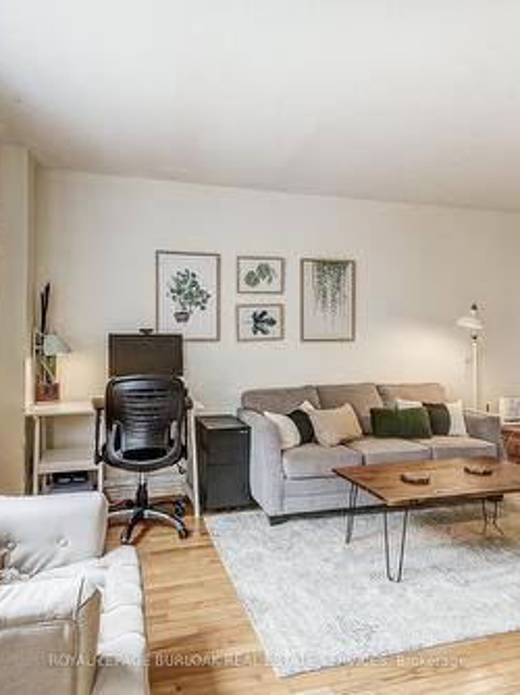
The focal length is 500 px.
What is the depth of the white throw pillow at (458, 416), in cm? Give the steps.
Edge pixels: (454, 401), (459, 436)
True size ≈ 28.1 cm
Size in pixels = √((459 - 454)² + (436 - 401)²) = 35 px
Depth = focal length × true size / size in pixels = 500 × 28.1 / 35 = 401.4 cm
